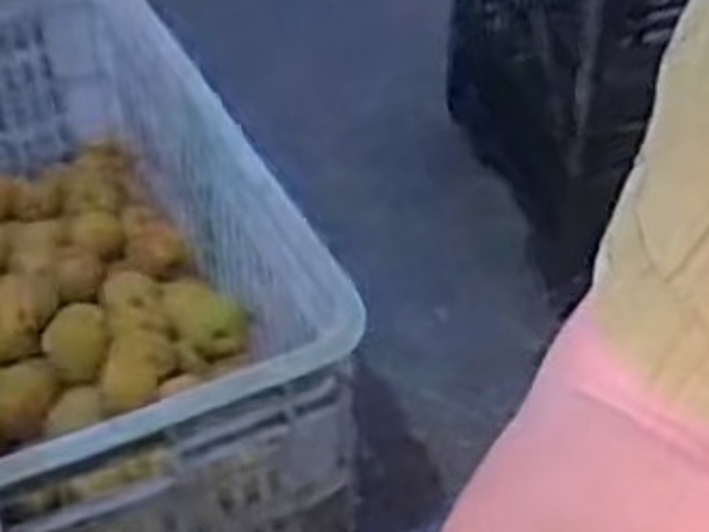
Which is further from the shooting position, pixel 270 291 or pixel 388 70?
pixel 388 70

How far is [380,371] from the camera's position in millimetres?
1092

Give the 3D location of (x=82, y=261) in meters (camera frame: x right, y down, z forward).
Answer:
(-0.216, -0.003, 1.053)

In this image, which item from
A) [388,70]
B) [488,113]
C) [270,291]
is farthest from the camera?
[388,70]

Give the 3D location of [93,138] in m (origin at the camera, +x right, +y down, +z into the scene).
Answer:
(-0.240, -0.117, 1.211)

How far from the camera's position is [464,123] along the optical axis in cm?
134.6

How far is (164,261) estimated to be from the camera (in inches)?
41.45

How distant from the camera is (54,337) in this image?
97.5 centimetres

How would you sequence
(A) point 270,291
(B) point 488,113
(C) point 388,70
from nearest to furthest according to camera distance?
(A) point 270,291
(B) point 488,113
(C) point 388,70

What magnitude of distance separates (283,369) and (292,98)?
29.10 inches

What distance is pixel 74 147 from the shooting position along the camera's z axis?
1209mm

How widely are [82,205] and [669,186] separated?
0.86 meters

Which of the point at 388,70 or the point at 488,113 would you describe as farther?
the point at 388,70

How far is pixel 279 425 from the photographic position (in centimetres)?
77.6

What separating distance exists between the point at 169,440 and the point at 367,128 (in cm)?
66.8

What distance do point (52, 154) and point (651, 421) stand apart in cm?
95.2

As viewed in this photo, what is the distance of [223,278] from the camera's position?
3.167 feet

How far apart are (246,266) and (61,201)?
28.7 cm

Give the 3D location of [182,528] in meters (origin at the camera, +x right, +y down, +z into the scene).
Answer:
(-0.104, 0.157, 0.809)

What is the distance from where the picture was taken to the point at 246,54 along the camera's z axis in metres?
1.50

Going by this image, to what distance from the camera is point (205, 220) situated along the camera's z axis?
972 mm

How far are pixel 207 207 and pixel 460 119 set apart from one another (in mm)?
453
